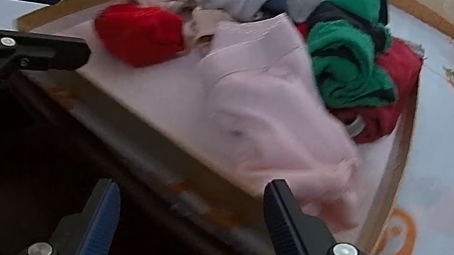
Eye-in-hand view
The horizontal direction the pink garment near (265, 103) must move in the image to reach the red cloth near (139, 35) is left.
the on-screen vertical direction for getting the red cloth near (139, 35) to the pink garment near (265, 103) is down
